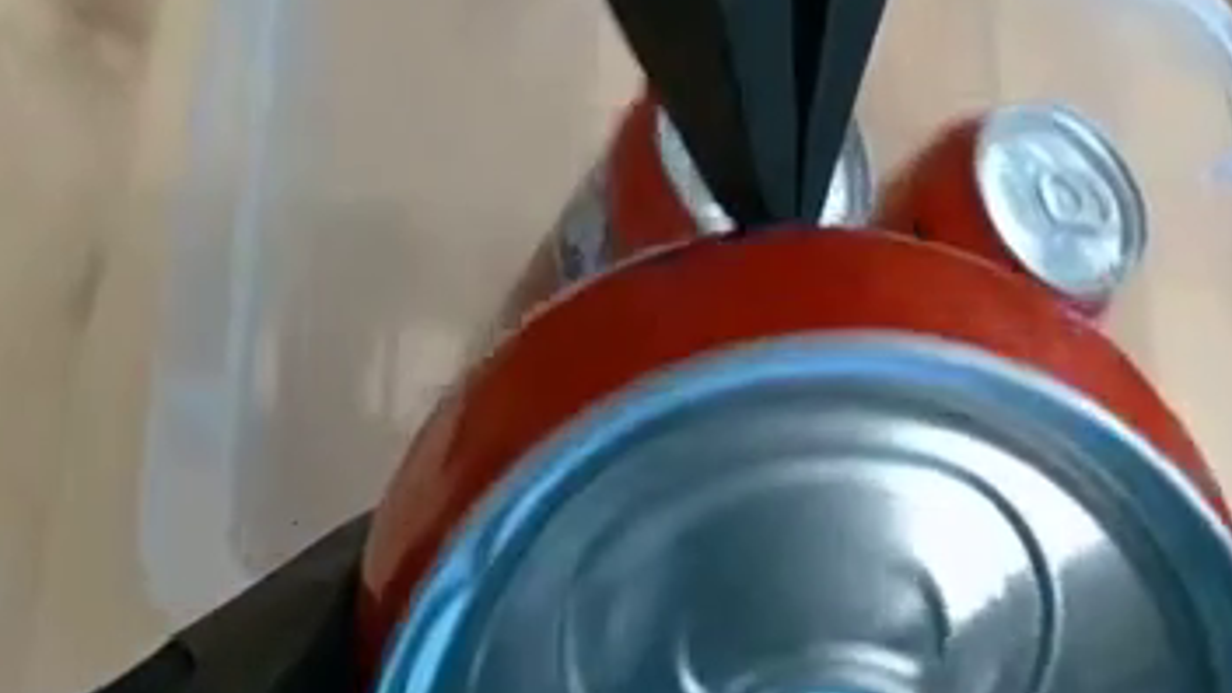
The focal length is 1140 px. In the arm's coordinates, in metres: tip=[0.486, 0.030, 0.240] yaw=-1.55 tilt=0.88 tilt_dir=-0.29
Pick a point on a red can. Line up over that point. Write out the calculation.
Red can: at (820, 621)
Where the gripper would land: (794, 563)
Error right in the image ≈ -0.010 m (as if seen from straight overhead; perspective puts the point's pixel right of the landing spot)
Error up in the image ≈ -0.013 m
Image right, in the arm's axes = (cos(yaw), sin(yaw)) = (cos(-1.55), sin(-1.55)) = (0.021, -1.000)
Image up, in the arm's axes = (-sin(yaw), cos(yaw)) = (1.000, 0.021)
Move = error right × image right + error up × image up = -0.010 × (0.021, -1.000) + (-0.013) × (1.000, 0.021) = (-0.013, 0.010) m
Goal = tip + move = (0.486, 0.030) + (-0.013, 0.010) = (0.473, 0.040) m
Distance to move = √((-0.013)² + 0.010²) = 0.016 m
Lined up before moving (within 0.02 m)? 0.016 < 0.02, so yes
